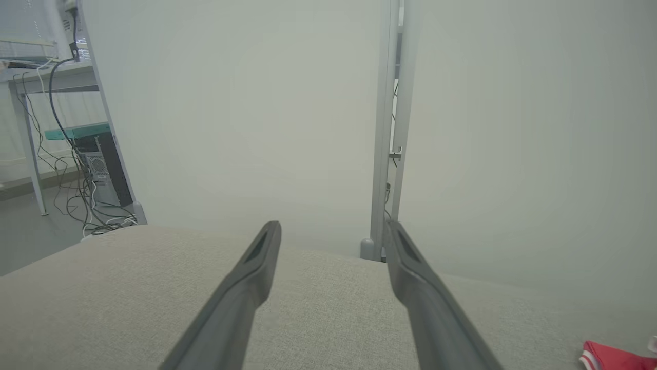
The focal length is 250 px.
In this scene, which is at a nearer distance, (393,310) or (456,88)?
(393,310)

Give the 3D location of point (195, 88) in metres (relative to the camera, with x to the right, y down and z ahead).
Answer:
(-0.389, -0.346, 0.737)

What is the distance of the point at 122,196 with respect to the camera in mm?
1458

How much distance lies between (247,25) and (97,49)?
0.62 meters

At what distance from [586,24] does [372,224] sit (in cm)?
57.8

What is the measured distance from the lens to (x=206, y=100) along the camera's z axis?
2.436ft

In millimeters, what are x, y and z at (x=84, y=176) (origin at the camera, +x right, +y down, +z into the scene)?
(-1335, -164, 1348)

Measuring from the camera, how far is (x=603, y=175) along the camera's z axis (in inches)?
18.92

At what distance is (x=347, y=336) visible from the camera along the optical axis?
26.5 cm

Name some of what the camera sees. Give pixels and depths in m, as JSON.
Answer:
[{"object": "computer case", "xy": [97, 170], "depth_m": 1.377}]

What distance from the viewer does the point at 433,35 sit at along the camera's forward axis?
50.7 centimetres

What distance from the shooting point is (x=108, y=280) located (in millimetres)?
357

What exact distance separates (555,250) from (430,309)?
0.70 meters

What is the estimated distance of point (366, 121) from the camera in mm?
611

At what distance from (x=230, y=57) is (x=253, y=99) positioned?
0.400 feet

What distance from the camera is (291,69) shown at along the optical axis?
2.054ft

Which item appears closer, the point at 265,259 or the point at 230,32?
the point at 265,259

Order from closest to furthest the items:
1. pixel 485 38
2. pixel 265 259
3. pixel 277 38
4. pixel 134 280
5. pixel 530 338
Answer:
pixel 265 259, pixel 530 338, pixel 134 280, pixel 485 38, pixel 277 38
